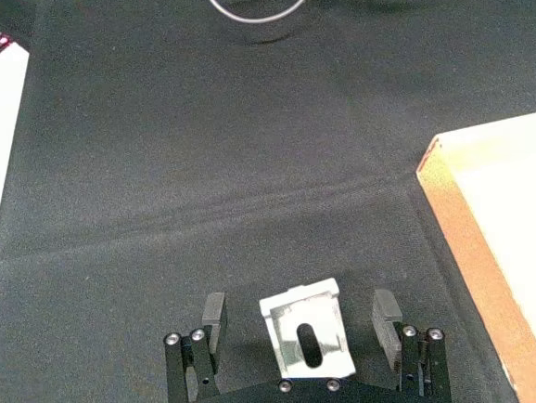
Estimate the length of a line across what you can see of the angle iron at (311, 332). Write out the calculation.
Actual span ~ 3.5 cm
Edges: (271, 341), (343, 326)
Span in pixels = sqrt((343 - 271)**2 + (341 - 326)**2) = 74 px
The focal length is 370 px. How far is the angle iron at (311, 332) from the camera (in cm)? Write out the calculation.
Depth = focal length * actual span / span in pixels = 370 * 3.5 / 74 = 17.5 cm
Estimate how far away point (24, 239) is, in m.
0.222
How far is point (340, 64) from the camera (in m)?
0.278
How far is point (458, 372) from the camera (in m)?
0.177
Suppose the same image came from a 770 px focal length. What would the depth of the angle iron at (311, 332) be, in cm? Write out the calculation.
Depth = focal length * actual span / span in pixels = 770 * 3.5 / 74 = 36.4 cm
